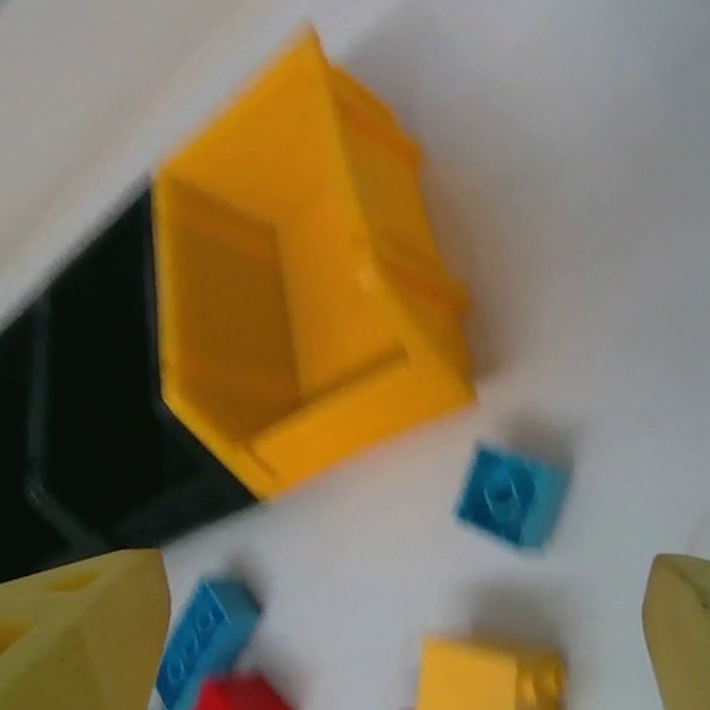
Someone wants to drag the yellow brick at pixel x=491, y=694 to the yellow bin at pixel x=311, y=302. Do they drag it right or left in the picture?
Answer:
left
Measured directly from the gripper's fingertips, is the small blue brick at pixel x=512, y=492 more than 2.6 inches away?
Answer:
yes
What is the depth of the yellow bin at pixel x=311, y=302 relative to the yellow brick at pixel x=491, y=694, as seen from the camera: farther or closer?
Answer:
farther
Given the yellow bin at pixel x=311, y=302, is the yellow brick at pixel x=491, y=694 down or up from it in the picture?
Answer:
down
